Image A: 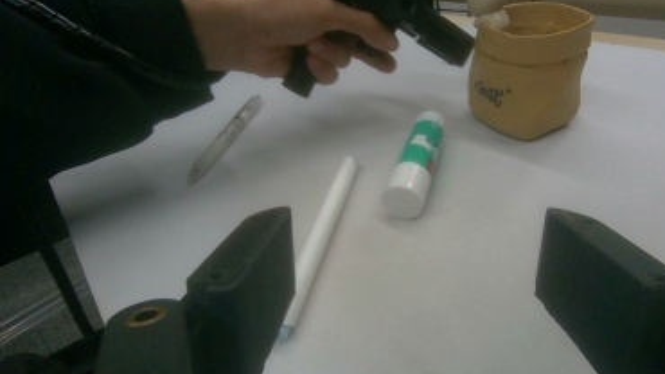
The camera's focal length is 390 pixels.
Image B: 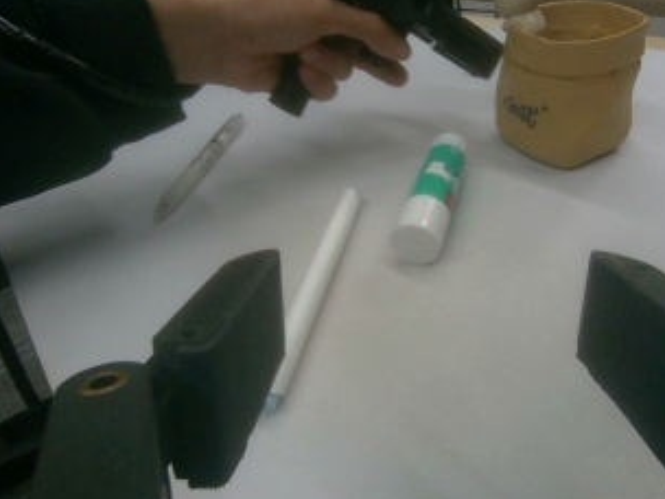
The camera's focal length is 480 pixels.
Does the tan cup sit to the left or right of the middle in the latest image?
right
